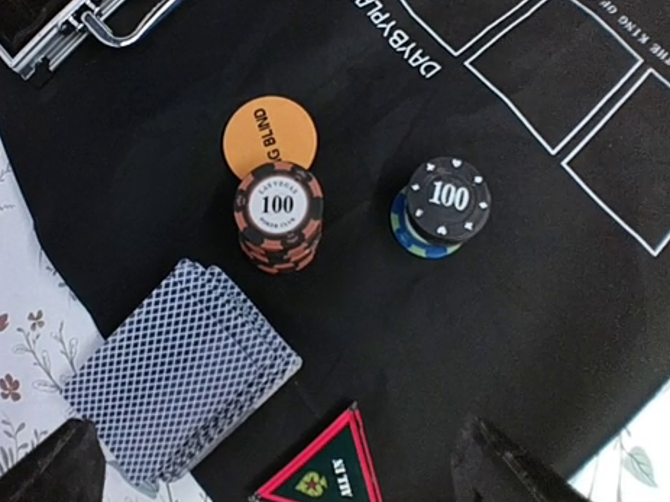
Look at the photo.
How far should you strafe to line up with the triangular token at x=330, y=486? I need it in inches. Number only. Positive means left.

-1.0

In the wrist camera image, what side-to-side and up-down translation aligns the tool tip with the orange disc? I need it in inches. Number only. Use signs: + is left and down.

[0.2, -0.4]

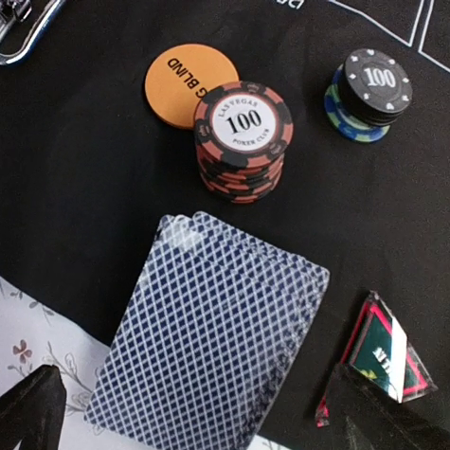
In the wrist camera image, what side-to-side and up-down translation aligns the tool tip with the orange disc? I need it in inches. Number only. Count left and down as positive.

[0.2, -3.6]

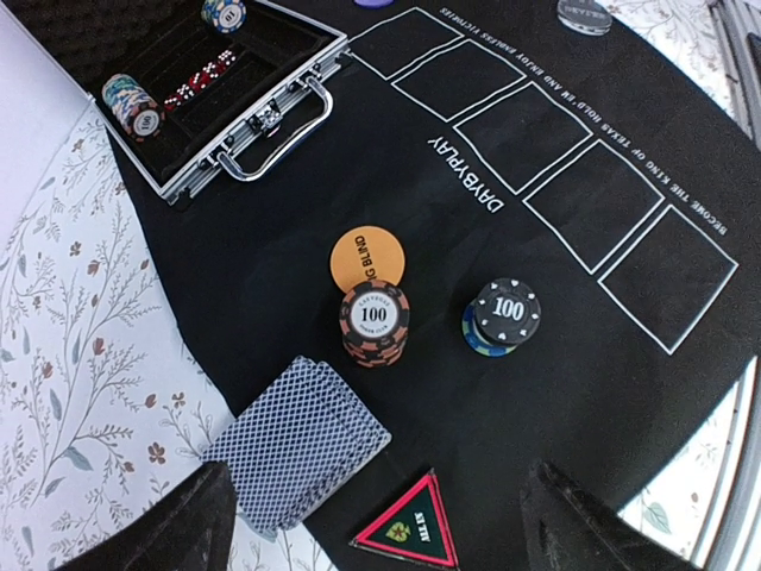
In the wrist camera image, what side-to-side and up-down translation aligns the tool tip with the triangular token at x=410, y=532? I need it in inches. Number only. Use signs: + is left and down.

[-0.8, 5.4]

